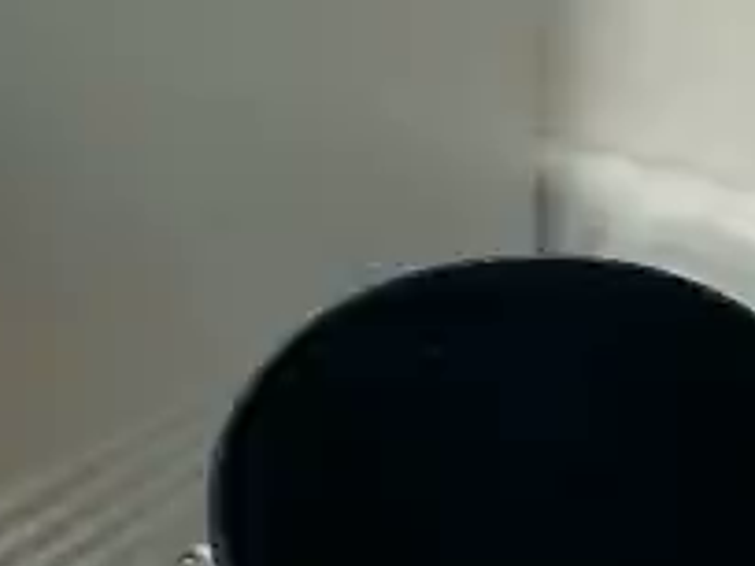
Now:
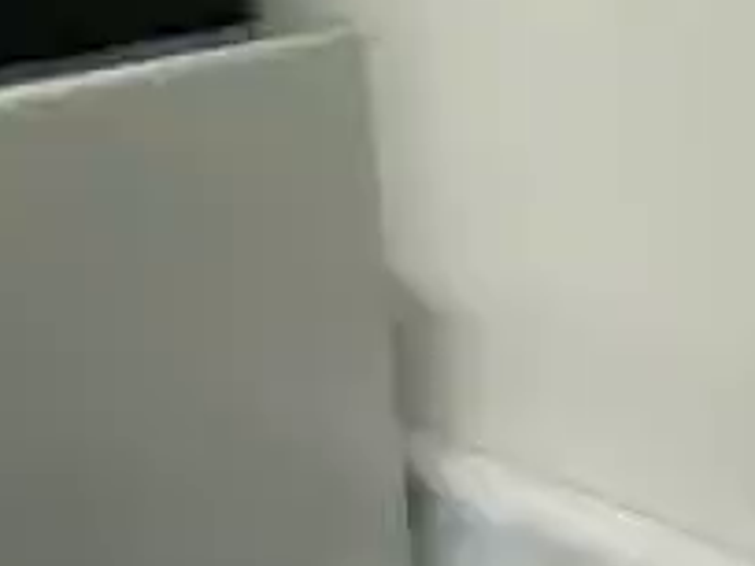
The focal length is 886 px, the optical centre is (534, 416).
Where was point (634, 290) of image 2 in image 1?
out of view
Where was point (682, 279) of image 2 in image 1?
out of view
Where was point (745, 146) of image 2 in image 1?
out of view
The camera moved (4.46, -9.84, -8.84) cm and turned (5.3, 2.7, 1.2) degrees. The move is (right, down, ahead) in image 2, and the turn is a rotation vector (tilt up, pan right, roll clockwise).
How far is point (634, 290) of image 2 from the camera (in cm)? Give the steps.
Same point in image 1: out of view, so can't triangulate
Depth by eye ≈ 38.7 cm
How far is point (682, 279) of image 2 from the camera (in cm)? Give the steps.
Same point in image 1: out of view, so can't triangulate
Depth by eye ≈ 37.2 cm
